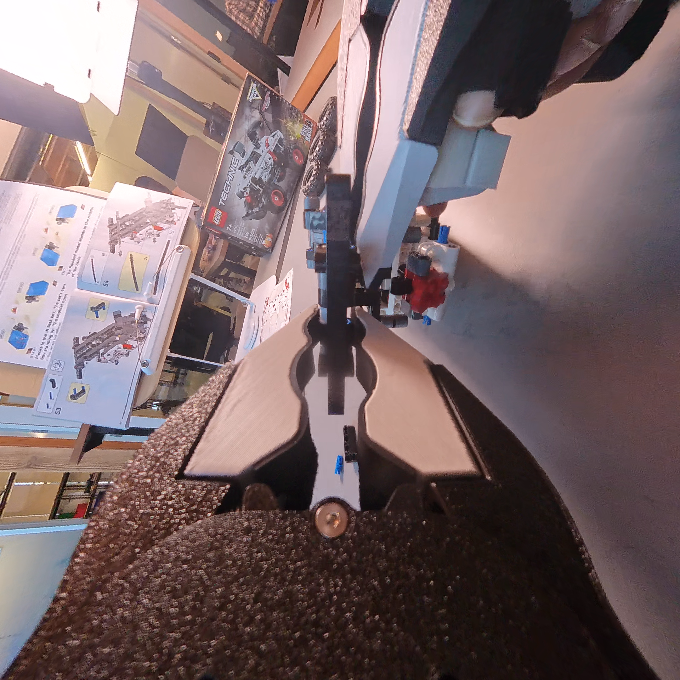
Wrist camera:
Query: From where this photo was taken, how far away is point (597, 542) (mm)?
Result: Maybe 113 mm.
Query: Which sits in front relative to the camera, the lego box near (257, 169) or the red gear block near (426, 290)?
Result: Should be the red gear block.
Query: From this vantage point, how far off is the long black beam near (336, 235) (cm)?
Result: Roughly 10.1 cm.
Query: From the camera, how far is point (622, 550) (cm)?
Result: Roughly 10.8 cm.
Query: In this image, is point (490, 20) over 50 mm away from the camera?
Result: Yes.
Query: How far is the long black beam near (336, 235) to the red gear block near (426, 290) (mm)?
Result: About 58 mm apart.
